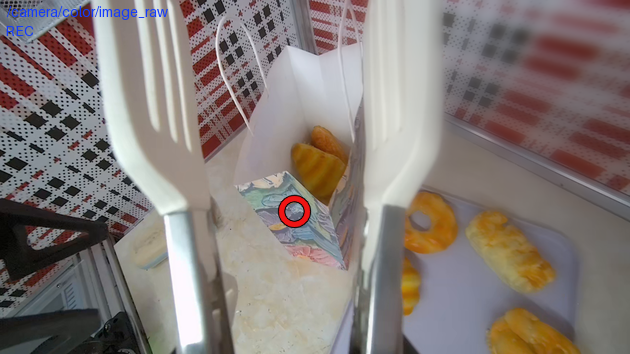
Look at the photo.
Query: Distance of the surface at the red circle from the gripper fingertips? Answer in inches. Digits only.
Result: 7.5
